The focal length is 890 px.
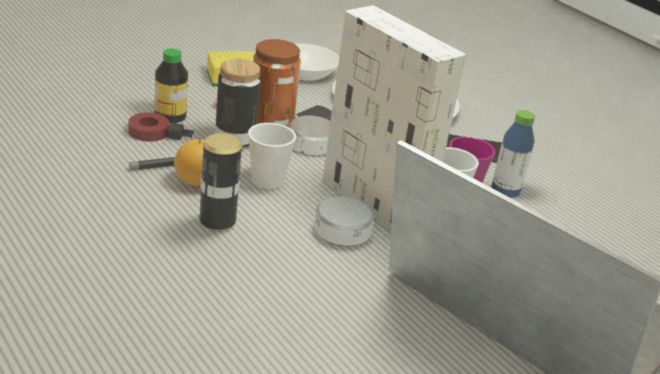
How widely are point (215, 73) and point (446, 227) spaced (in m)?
0.697

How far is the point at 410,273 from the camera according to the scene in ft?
3.896

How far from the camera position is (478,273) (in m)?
1.090

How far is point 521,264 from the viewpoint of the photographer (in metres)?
1.028

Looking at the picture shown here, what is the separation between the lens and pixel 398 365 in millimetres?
1070

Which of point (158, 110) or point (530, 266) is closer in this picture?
point (530, 266)

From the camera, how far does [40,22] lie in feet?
5.906

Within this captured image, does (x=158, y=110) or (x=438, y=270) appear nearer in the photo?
(x=438, y=270)

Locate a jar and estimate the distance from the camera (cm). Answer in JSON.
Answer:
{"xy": [237, 98], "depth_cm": 140.6}

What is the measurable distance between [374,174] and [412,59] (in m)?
0.200

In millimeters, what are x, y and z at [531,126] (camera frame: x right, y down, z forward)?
(315, -94, 1386)

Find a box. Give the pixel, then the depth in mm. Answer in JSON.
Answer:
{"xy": [387, 104], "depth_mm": 1243}

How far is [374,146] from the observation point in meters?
1.288

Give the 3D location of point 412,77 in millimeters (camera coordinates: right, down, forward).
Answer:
(111, -147, 1189)

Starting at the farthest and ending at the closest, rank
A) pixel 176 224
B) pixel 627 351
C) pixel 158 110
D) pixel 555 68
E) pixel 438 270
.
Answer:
pixel 555 68 → pixel 158 110 → pixel 176 224 → pixel 438 270 → pixel 627 351

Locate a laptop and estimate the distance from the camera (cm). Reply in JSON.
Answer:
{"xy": [520, 274], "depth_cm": 103.8}

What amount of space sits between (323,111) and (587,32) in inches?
34.15

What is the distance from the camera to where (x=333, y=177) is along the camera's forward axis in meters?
1.385

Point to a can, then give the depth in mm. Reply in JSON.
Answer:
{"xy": [344, 221], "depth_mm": 1256}

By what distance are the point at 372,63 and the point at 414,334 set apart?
1.259 ft

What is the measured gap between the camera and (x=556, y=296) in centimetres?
101.3
